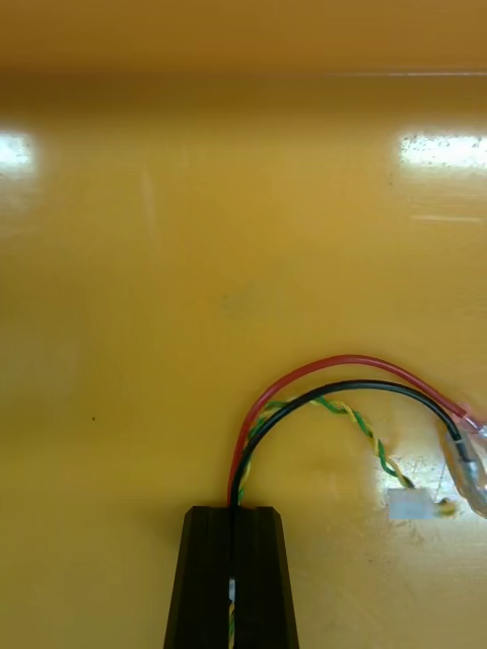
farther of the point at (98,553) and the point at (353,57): the point at (98,553)
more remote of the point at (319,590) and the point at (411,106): the point at (319,590)
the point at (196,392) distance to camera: 98 mm
